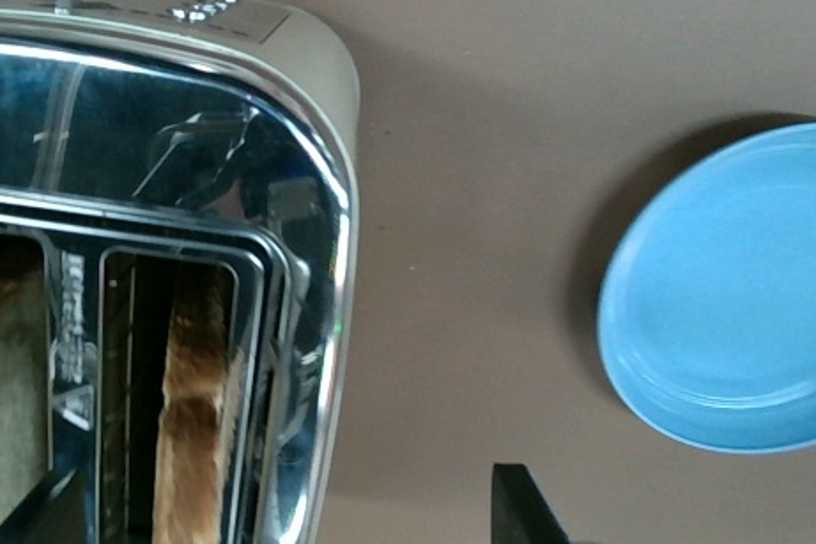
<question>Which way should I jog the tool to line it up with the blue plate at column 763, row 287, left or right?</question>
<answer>right</answer>
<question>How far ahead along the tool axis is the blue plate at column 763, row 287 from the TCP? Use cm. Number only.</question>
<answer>21.9</answer>
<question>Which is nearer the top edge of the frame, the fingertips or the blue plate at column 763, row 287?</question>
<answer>the blue plate at column 763, row 287</answer>
